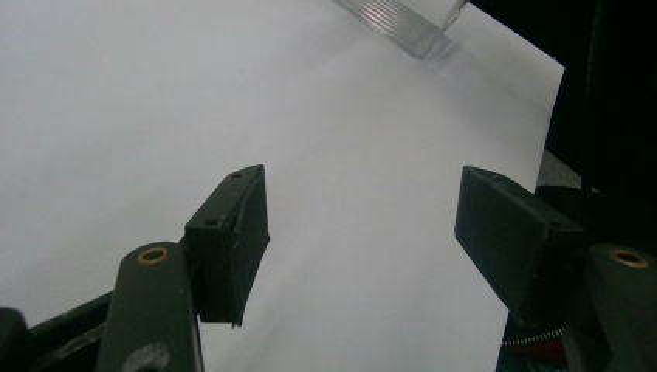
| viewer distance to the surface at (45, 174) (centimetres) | 17 |
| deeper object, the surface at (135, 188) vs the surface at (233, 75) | surface at (233, 75) |
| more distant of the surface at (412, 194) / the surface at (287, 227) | surface at (412, 194) |
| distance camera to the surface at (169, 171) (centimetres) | 19 |
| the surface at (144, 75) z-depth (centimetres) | 22 |
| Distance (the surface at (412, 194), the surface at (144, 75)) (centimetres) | 20 |
